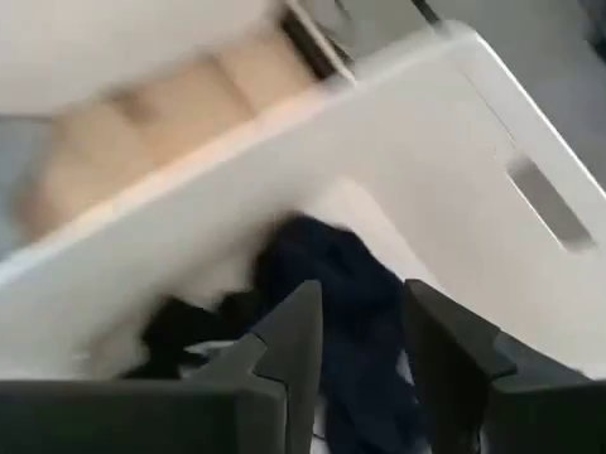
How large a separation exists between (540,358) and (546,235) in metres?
0.324

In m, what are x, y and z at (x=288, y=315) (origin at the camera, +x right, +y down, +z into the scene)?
(-0.003, 0.018, 0.082)

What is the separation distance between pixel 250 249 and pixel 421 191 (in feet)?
0.590

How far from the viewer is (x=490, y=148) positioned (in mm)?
338

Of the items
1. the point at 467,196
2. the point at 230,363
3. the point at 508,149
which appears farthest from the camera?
the point at 467,196

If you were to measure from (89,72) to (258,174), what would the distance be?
23.6cm

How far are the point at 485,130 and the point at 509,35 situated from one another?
2125mm

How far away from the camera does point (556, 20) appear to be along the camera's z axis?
7.129 ft

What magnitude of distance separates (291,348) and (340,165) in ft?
1.080

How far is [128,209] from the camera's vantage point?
18.2cm

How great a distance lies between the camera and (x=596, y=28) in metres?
2.246

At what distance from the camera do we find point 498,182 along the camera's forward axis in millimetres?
349

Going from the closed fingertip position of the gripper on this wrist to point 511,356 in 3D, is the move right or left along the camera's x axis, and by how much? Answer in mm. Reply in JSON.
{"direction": "right", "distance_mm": 18}

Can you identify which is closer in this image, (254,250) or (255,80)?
(254,250)

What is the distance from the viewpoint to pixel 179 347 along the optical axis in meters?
0.317

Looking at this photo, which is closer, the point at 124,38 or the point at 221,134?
the point at 124,38

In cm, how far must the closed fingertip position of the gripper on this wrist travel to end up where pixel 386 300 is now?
25.8

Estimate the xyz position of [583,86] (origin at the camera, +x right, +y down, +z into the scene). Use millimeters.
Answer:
(1468, -736, 2056)

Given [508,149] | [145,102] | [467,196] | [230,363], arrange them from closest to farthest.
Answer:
[230,363] < [508,149] < [467,196] < [145,102]

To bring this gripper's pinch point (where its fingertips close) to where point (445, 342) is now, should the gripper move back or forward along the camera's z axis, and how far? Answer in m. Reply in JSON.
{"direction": "back", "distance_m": 0.032}

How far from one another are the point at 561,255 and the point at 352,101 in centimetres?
23.0

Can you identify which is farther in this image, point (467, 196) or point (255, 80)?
point (255, 80)

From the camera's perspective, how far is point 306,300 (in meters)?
0.091

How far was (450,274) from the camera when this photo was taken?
43.1cm

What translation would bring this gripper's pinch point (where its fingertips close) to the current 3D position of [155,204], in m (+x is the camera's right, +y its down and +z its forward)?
(-0.084, -0.029, 0.084)

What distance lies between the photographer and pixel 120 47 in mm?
369

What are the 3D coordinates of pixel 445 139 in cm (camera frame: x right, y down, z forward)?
(12.8, -7.9, 36.2)
